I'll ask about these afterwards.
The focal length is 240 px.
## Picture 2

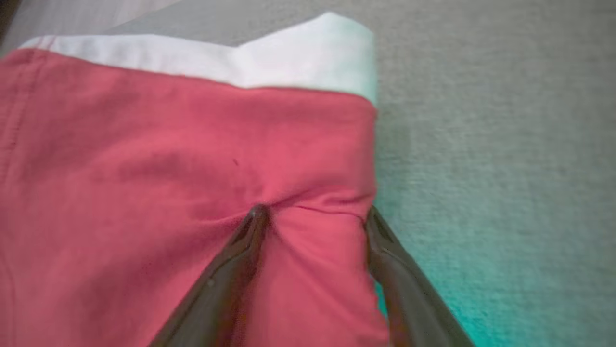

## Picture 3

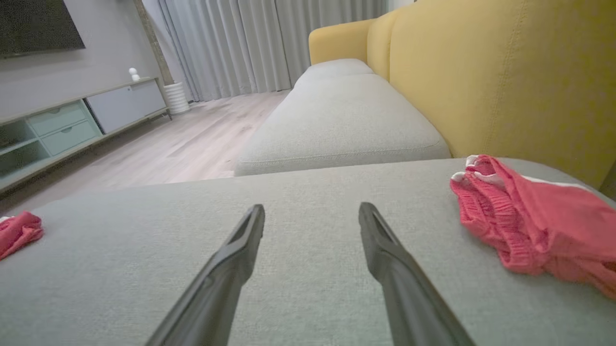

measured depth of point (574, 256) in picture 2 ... 7.0 centimeters.
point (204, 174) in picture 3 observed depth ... 138.6 centimeters.
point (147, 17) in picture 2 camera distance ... 19.2 centimeters.
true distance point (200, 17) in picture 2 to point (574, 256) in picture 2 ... 23.6 centimeters.
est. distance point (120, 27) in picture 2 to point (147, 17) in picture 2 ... 3.3 centimeters.
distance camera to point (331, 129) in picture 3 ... 64.3 centimeters.
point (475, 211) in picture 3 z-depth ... 24.1 centimeters.
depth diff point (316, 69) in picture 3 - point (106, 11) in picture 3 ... -31.0 centimeters.
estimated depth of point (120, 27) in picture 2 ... 20.2 centimeters.
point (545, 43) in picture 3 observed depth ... 36.8 centimeters.
